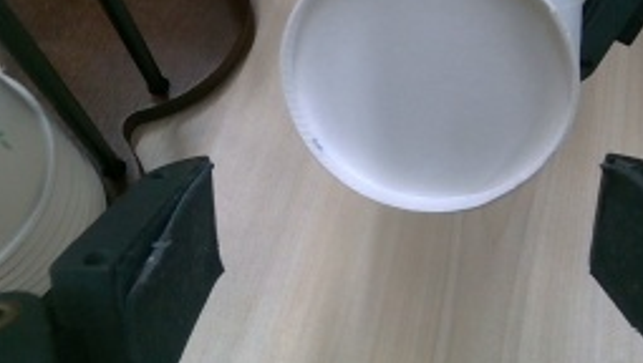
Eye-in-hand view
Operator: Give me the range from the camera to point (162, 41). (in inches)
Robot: The depth is 9.0 in.
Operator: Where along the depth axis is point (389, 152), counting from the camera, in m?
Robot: Looks like 0.109 m.
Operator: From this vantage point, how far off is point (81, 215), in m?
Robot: Approximately 0.178 m.
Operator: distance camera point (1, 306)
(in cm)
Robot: I'd estimate 6.7 cm.
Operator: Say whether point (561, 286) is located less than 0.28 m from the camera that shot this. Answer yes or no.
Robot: Yes.
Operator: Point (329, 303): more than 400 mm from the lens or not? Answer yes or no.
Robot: No.
